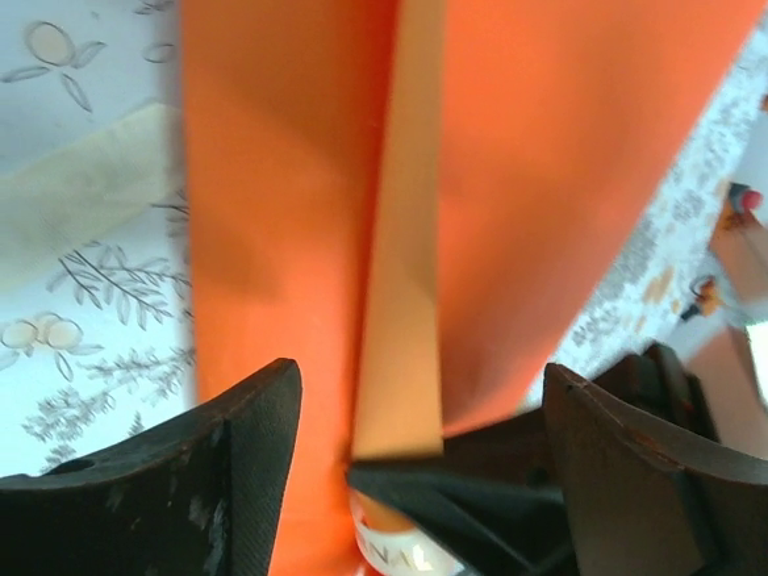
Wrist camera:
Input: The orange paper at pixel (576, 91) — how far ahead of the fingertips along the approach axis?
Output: Estimated 5.1 inches.
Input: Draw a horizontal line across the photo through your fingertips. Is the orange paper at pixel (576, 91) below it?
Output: No.
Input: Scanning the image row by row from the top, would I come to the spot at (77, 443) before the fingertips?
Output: No.
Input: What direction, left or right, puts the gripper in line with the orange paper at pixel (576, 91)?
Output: For the orange paper at pixel (576, 91), it's right.
